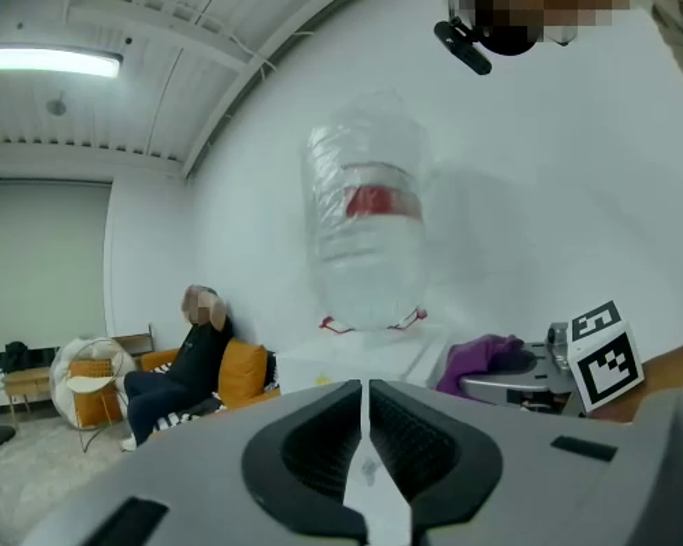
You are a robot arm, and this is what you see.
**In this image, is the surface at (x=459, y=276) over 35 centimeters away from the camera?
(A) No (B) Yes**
B

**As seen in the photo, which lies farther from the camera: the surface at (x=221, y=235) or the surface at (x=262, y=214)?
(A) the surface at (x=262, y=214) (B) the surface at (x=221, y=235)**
B

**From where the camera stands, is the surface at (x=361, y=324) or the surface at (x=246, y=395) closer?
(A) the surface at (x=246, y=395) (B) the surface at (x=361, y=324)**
B

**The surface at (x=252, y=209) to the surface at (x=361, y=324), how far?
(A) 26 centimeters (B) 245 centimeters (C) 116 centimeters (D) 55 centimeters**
C

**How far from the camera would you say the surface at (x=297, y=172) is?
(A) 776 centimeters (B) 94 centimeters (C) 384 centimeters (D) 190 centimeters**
B

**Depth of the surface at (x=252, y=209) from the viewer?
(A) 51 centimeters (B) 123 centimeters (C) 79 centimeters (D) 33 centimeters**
B

